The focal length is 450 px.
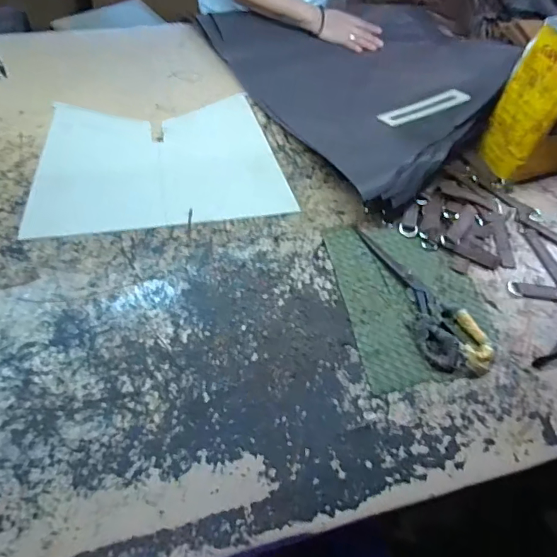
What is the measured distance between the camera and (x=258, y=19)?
37.53 inches

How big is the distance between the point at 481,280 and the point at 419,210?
13.3 cm

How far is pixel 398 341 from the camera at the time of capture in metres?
0.576

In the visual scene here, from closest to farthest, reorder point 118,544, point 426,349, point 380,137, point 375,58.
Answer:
point 118,544 < point 426,349 < point 380,137 < point 375,58

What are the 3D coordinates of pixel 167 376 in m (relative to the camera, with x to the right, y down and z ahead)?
(-0.127, 0.110, 0.517)

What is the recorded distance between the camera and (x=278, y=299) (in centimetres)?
58.6

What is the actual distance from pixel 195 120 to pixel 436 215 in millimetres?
437

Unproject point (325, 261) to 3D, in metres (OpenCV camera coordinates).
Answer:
(0.065, -0.026, 0.627)

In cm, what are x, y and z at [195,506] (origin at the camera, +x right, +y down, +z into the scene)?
(-8.2, 22.0, 45.3)

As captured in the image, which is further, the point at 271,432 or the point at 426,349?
the point at 426,349

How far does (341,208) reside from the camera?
68.6 cm

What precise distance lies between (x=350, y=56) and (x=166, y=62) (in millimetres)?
384

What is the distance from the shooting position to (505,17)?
931 millimetres

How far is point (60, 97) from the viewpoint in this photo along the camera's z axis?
0.757 metres

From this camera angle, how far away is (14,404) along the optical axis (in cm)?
48.2

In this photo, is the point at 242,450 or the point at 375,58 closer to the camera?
the point at 242,450

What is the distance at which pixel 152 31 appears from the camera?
90.8 centimetres

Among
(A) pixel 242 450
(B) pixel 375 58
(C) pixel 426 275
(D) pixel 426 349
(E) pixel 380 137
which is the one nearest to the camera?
(A) pixel 242 450

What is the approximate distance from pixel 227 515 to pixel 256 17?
95.6 cm

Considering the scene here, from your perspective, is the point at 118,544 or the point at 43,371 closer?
the point at 118,544

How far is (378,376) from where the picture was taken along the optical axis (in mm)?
548

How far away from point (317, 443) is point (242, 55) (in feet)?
2.451

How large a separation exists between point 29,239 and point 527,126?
2.473 ft
